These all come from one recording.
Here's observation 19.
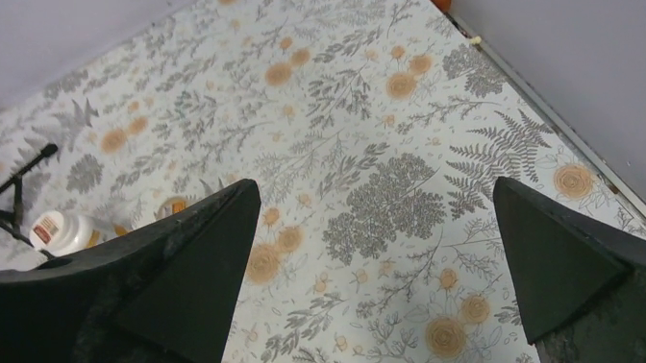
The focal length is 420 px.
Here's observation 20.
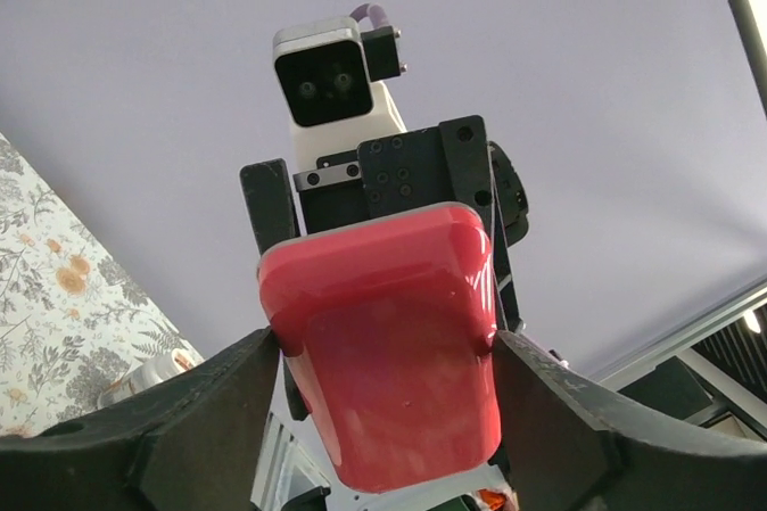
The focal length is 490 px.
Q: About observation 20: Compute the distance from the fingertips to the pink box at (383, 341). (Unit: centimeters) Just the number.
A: 0.5
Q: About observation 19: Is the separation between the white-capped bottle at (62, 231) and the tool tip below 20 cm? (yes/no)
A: No
